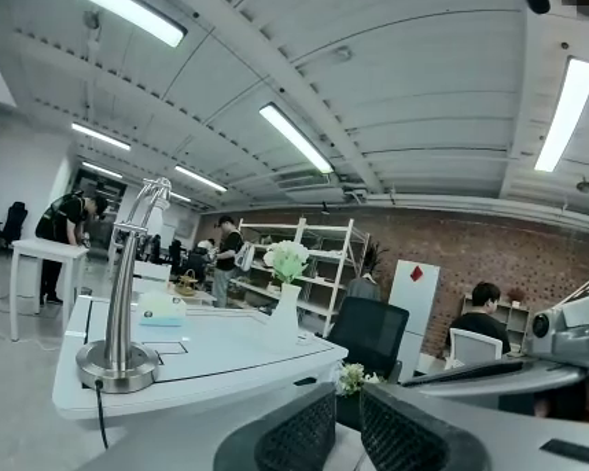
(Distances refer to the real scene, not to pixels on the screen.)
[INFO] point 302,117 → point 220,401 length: 2.86 m
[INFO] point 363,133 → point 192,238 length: 5.58 m
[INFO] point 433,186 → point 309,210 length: 2.46 m
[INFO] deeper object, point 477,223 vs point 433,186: point 433,186
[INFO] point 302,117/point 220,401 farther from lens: point 302,117
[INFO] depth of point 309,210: 4.45 m
